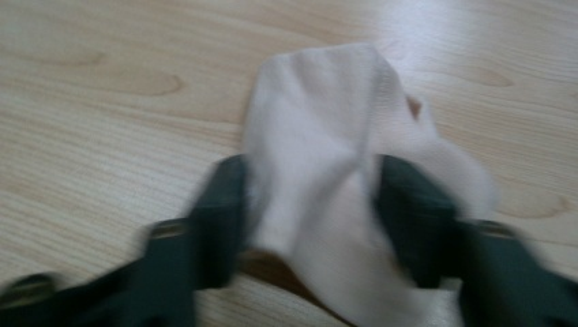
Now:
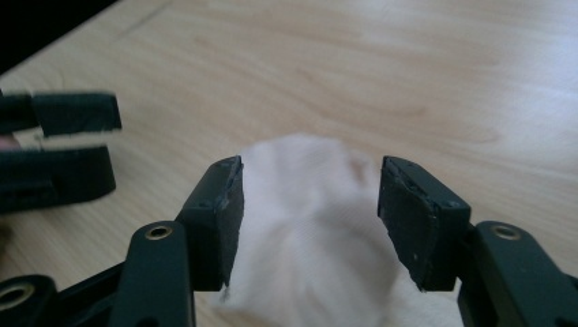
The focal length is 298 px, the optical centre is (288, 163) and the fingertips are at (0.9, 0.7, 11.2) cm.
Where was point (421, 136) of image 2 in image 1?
[88, 94]
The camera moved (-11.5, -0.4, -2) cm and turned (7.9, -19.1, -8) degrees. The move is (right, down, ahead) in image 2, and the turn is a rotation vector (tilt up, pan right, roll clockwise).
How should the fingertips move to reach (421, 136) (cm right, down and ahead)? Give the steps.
Same point in image 1: (88, 94)
Lens distortion: small
Corrected for the turn = (88, 94) rotated by (-7.9, 19.1, 8) degrees = (219, 126)
Shift in x = 219 - 421 = -202 px
Pixels from centre = 219 - 288 = -69 px
Depth = (focal length * move right - pixels from centre * move ahead) / shift = (298 * (-11.5) - (-69) * (-2)) / (-202) = (-3427 - 138) / (-202) = -3565 / (-202) = 17.6 cm
Right of the camera = (x - centre x) * depth / focal length = (421 - 288) * 17.6 / 298 = 7.9 cm
Down from the camera = (y - centre y) * depth / focal length = (136 - 163) * 17.6 / 298 = -1.6 cm
Offset = (right, down, depth) - fingertips = (7.9, -1.6, 17.6) - (0.9, 0.7, 11.2) = (7.0, -2.3, 6.4) cm
Would closing now pinch that exact spot? no
